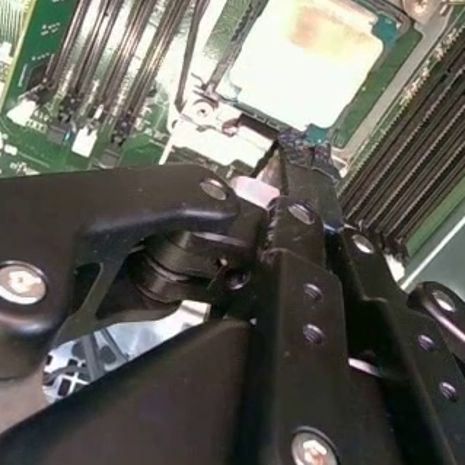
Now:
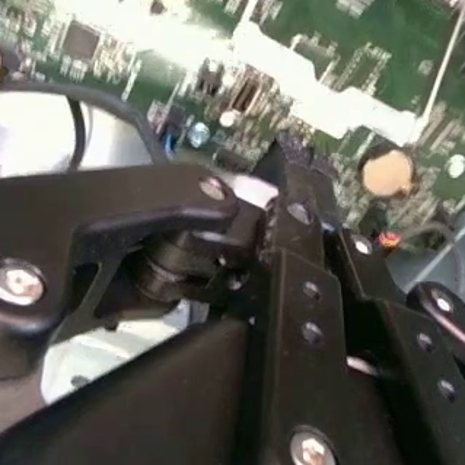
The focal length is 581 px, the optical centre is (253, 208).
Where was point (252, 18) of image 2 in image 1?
hidden
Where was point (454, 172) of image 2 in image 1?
hidden
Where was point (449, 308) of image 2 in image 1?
on the gripper
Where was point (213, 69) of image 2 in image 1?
hidden
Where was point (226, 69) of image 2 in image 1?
hidden
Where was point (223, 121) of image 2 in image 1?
hidden
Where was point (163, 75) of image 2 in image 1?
hidden
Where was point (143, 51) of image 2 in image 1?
hidden
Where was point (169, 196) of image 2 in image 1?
on the gripper
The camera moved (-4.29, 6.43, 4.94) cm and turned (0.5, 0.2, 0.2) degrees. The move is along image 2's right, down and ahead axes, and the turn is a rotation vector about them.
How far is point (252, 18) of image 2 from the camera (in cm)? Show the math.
Same point in image 1: hidden, so can't triangulate
Depth ≈ 19.5 cm
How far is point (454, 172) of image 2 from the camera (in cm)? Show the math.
Same point in image 1: hidden, so can't triangulate
Depth ≈ 22.6 cm
